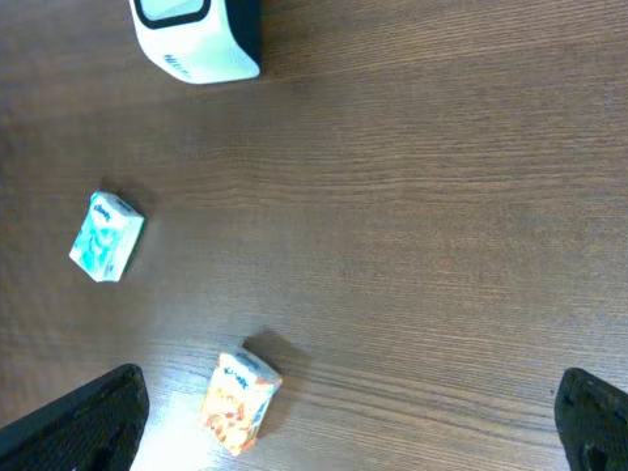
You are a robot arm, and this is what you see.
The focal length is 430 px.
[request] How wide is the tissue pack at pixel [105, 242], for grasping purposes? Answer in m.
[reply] My estimate is 0.054 metres.
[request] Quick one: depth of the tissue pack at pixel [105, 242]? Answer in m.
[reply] About 0.405 metres.
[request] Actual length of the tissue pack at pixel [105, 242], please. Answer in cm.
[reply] Looks like 7.9 centimetres.
